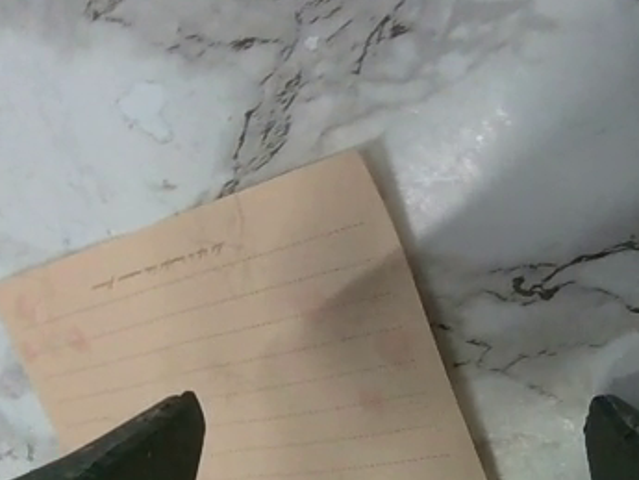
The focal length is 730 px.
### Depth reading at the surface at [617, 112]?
~12.5 centimeters

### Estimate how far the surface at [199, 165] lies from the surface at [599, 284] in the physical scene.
~9.6 centimeters

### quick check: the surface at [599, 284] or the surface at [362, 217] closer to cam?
the surface at [599, 284]

